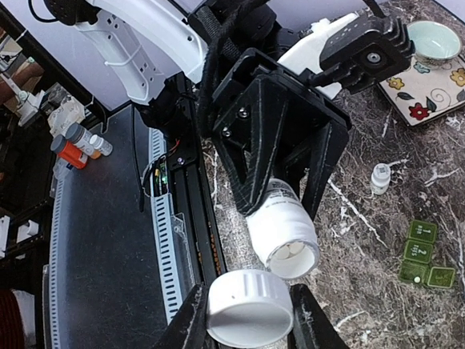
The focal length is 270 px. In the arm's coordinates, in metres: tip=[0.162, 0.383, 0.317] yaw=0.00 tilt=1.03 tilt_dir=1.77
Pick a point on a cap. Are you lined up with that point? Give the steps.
Cap: at (250, 301)
Spot straight below the gripper: (249, 296)
Error right in the picture ≈ 0.007 m
Error up in the picture ≈ -0.002 m
Picture right, in the arm's axes = (cos(yaw), sin(yaw)) = (cos(0.00), sin(0.00)) = (1.000, 0.000)
Picture up, in the arm's axes = (-sin(yaw), cos(yaw)) = (0.000, 1.000)
Move = error right × picture right + error up × picture up = 0.007 × (1.000, 0.000) + (-0.002) × (0.000, 1.000) = (0.007, -0.002) m
New position = tip + move = (0.162, 0.383) + (0.007, -0.002) = (0.169, 0.381) m
Distance to move = √(0.007² + (-0.002)²) = 0.007 m
Lined up (within 0.02 m)? 0.007 < 0.02, so yes
